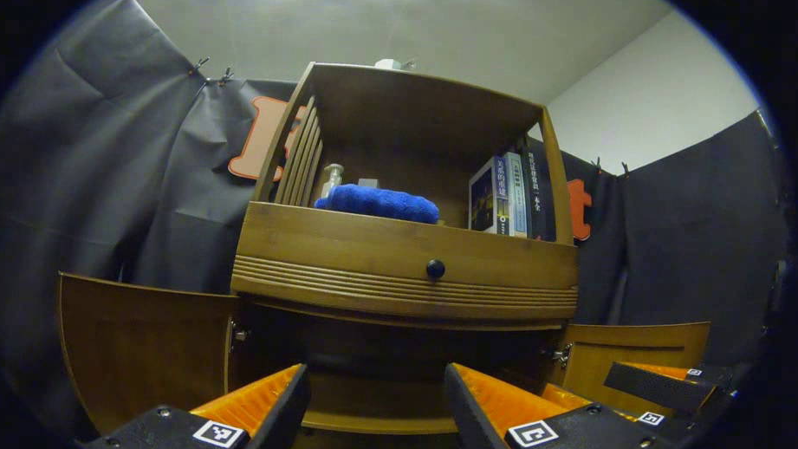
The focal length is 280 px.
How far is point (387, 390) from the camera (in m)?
0.533
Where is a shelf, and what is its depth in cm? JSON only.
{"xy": [379, 409], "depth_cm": 42.2}
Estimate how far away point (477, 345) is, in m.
0.629
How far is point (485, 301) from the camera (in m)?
0.347
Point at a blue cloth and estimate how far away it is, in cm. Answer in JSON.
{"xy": [379, 204], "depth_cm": 41.3}
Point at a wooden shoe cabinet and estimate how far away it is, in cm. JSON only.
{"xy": [405, 265], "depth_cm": 35.2}
